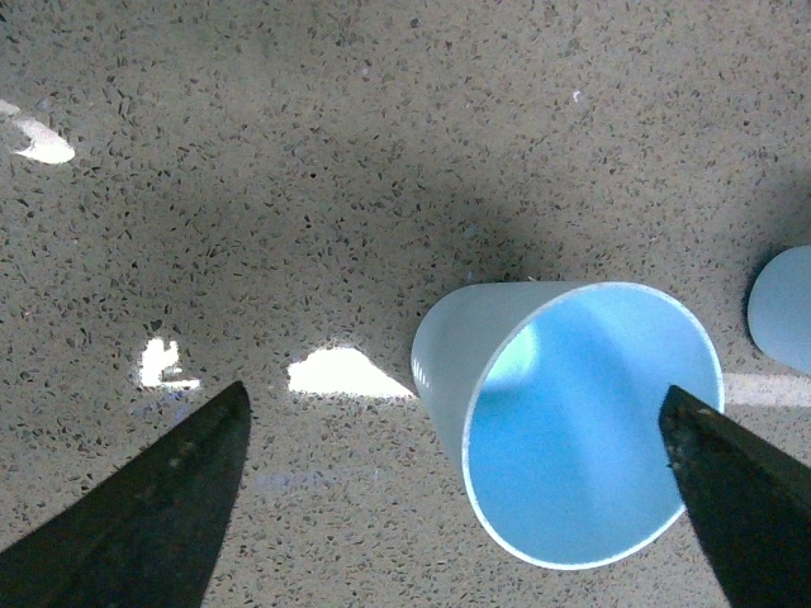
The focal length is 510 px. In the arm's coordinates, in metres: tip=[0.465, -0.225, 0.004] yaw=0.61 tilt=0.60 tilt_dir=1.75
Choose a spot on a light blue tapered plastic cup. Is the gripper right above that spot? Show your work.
Light blue tapered plastic cup: pixel (545, 379)
Spot straight below the gripper: (359, 362)
Error right in the image ≈ 0.070 m
Error up in the image ≈ -0.005 m
Image right, in the arm's axes = (cos(yaw), sin(yaw)) = (cos(0.61), sin(0.61)) = (0.820, 0.573)
Image up, in the arm's axes = (-sin(yaw), cos(yaw)) = (-0.573, 0.820)
Move = error right × image right + error up × image up = 0.070 × (0.820, 0.573) + (-0.005) × (-0.573, 0.820) = (0.060, 0.036) m
New position = tip + move = (0.465, -0.225) + (0.060, 0.036) = (0.525, -0.189) m
Distance to move = √(0.060² + 0.036²) = 0.070 m
Lined up (within 0.02 m)? 0.070 ≥ 0.02, so no
